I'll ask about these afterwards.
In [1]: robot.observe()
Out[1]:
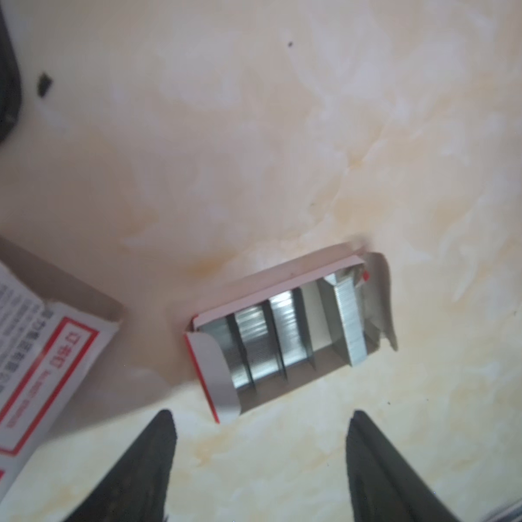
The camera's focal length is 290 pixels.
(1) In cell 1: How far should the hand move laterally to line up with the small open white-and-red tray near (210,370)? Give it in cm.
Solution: 1.7 left
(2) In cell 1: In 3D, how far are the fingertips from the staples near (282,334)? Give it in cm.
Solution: 3.3
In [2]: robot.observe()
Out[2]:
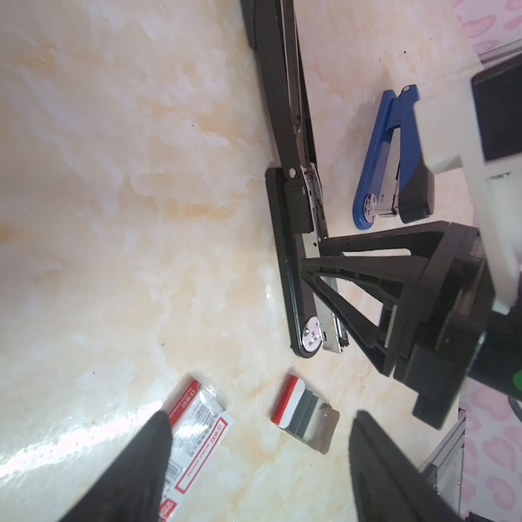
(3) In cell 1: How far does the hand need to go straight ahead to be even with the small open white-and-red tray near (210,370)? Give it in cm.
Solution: 1.8
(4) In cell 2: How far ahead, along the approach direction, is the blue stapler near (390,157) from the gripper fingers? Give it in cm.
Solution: 26.9
